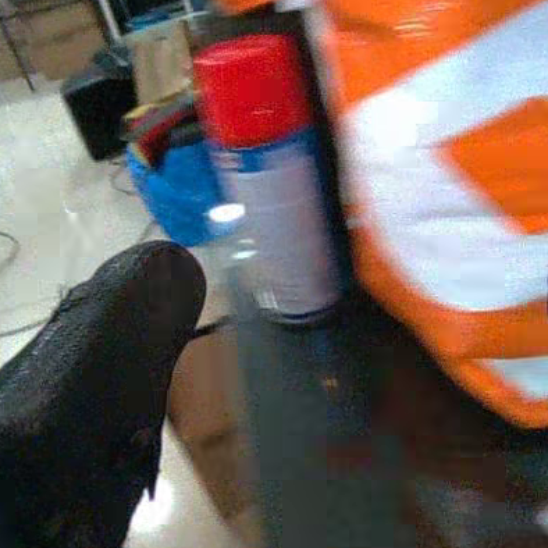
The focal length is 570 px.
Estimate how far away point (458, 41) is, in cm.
22.1
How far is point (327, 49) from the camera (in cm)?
29.0
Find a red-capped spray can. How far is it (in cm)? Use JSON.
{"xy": [258, 110], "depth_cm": 33.1}
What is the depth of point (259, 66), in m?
0.32
